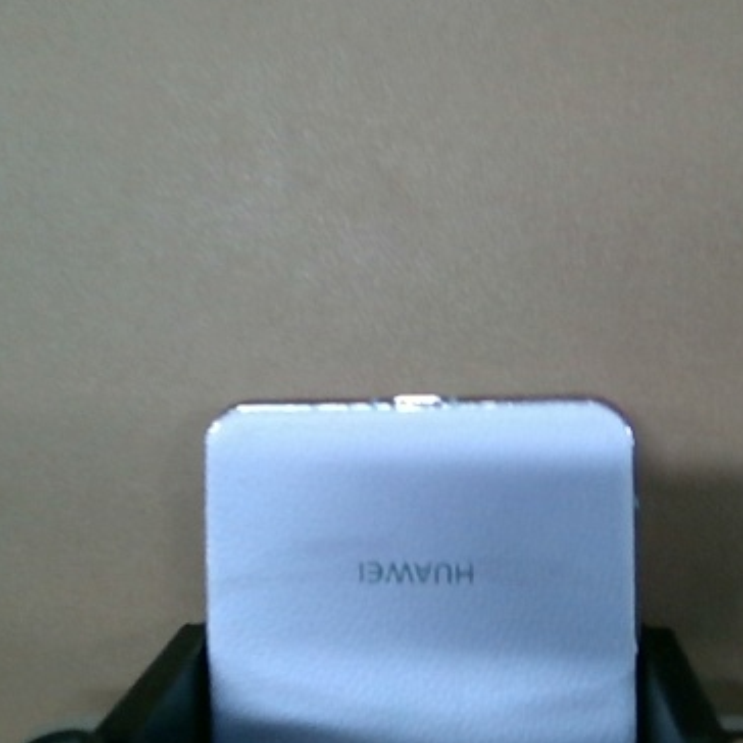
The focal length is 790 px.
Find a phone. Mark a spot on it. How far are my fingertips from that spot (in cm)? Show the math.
Where the fingertips would meet: pixel (428, 653), depth ≈ 16.4 cm
Phone: pixel (423, 625), depth ≈ 12.4 cm
Ahead = object depth - fingertip depth = 12.4 - 16.4 = -4.0 cm
Right of the fingertips ≈ 0.2 cm
Down from the fingertips ≈ -2.0 cm
Total distance = √(ahead² + right² + down²) = √((-4.0)² + 0.2² + (-2.0)²) = 4.5 cm
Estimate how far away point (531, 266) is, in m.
0.150
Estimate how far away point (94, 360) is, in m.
0.152
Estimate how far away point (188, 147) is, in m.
0.152
